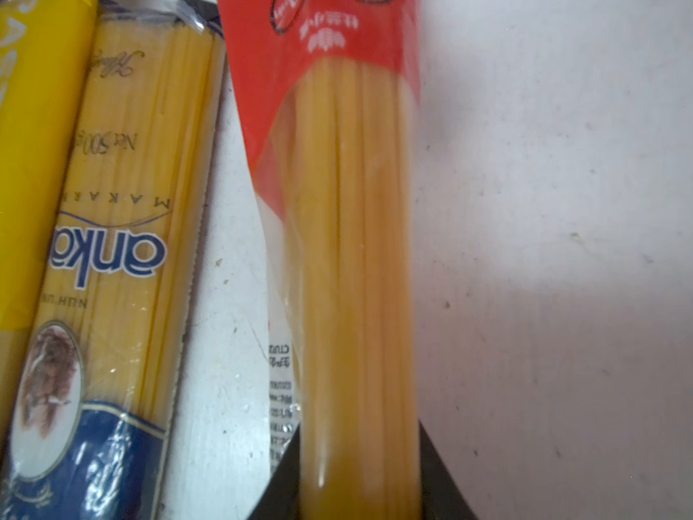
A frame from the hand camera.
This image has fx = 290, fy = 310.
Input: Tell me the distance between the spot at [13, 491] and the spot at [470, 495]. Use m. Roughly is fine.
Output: 0.18 metres.
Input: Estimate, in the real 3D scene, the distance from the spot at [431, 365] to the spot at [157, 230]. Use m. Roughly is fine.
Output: 0.13 metres.
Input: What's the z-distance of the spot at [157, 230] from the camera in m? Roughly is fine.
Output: 0.13 metres.
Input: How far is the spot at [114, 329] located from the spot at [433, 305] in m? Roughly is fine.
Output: 0.13 metres.
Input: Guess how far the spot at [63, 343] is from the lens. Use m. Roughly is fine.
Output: 0.13 metres.
